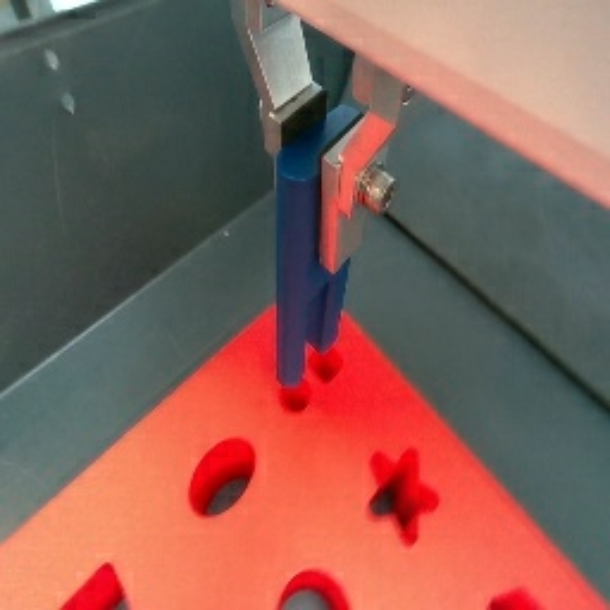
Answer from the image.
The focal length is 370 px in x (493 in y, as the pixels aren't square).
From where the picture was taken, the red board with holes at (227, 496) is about 22.9 cm away.
